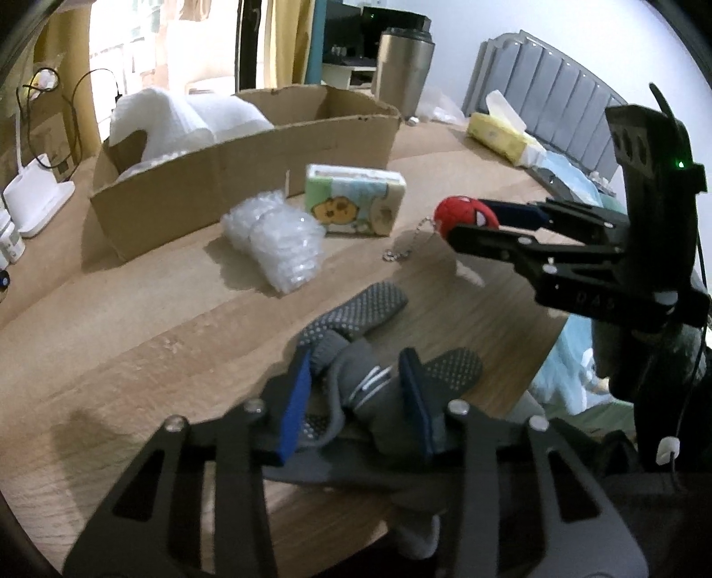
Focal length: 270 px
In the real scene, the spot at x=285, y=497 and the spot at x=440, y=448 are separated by 7.7 centimeters, point to point.
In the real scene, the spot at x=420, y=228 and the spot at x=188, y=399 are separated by 19.9 centimeters, point to point.
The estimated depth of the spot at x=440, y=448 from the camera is 6.3 centimeters.
